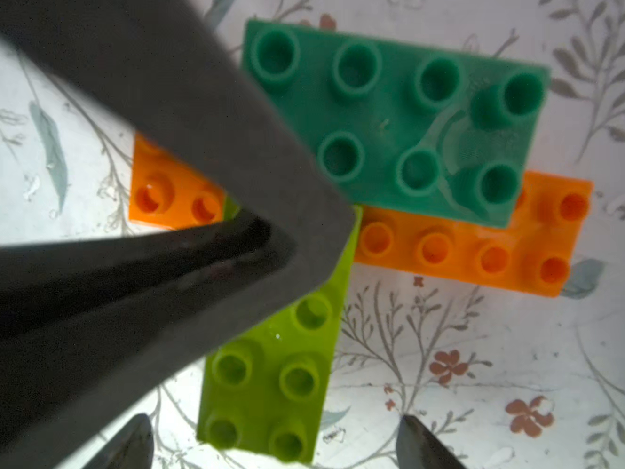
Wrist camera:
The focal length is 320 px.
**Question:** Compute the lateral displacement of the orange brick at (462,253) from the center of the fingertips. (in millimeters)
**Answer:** 53 mm to the right

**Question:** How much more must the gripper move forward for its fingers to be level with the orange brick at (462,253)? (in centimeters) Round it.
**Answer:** Roughly 2 cm

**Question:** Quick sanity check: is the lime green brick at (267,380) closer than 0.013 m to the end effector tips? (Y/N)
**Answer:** N

